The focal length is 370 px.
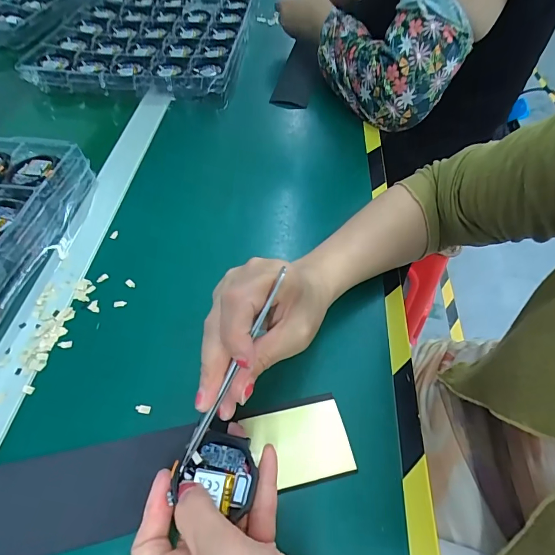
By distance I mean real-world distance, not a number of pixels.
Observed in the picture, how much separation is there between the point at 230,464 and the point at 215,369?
0.06m

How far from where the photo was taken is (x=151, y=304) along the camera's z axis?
0.34m

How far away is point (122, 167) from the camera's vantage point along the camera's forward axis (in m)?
0.43

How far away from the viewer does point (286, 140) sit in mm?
553

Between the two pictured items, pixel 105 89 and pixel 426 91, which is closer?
pixel 426 91

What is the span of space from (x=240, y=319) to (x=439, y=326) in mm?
1213

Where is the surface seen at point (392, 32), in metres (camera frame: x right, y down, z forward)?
(0.143, -0.307, 0.458)

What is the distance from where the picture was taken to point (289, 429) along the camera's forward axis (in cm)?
31.7

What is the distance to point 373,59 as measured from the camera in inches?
18.84

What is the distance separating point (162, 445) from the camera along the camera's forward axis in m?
0.27

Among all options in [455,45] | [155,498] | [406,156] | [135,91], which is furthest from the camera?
[406,156]

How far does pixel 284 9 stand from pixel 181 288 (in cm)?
48.8

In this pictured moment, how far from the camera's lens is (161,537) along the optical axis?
0.678 feet

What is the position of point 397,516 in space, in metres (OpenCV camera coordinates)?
(0.080, 0.159, 0.255)

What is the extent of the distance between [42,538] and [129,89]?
50.6 cm

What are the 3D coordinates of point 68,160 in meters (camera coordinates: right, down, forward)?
(-0.219, -0.122, 0.385)

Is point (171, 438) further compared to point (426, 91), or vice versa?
point (426, 91)

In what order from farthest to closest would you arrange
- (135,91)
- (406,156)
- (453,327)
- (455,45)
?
1. (453,327)
2. (406,156)
3. (135,91)
4. (455,45)

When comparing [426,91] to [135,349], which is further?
[426,91]

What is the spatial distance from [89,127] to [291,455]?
1.808ft

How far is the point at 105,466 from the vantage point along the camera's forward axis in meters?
0.26

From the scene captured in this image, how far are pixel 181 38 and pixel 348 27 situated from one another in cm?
27.1

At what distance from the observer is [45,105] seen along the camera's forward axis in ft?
1.78
